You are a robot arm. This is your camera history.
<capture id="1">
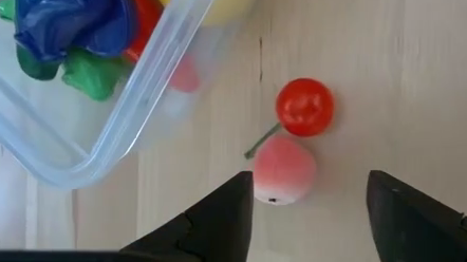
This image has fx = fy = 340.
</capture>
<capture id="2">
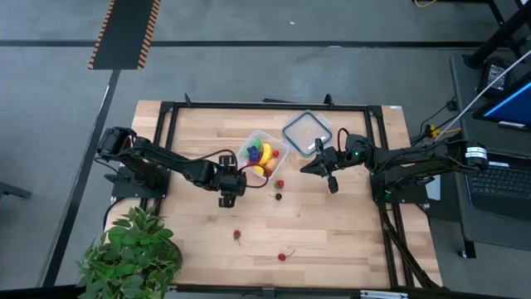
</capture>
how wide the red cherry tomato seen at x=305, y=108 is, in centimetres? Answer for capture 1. It measures about 2.5 cm.
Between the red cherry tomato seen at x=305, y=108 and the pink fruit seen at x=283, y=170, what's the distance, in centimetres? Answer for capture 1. About 2.8 cm, straight-line.
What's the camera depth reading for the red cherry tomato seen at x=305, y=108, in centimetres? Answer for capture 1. Roughly 14.4 cm.
